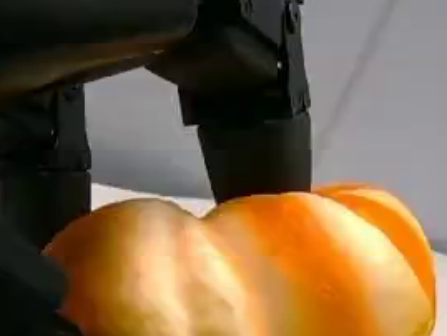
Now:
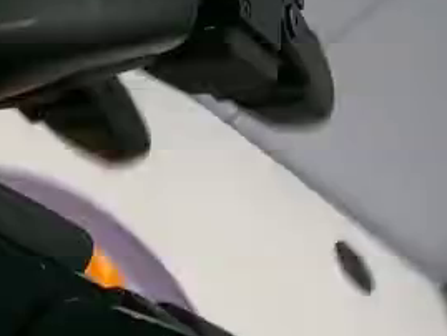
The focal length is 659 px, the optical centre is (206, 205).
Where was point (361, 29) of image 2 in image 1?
[391, 52]
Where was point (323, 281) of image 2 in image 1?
out of view
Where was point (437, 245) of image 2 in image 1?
out of view
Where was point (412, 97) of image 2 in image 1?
out of view
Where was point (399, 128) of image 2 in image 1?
out of view
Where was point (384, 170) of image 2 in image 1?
out of view
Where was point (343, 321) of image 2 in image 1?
out of view
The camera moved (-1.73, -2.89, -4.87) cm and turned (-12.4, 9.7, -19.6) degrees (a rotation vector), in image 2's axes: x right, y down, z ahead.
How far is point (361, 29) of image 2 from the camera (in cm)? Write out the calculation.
Same point in image 1: (391, 52)
Lens distortion: small
With the camera's turn undone = (391, 52) rotated by (12.4, -9.7, 19.6) degrees = (350, -40)
Disparity in y = -40 - 29 = -69 px
Pixels from centre = -40 - 205 = -245 px
Depth = (focal length * move down - pixels from centre * move ahead) / disparity = (659 * (-2.89) - (-245) * (-4.87)) / (-69) = (-1904.51 - 1193.15) / (-69) = -3097.66 / (-69) = 44.9 cm
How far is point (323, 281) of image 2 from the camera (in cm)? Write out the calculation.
Same point in image 1: out of view, so can't triangulate
Depth: about 47.2 cm
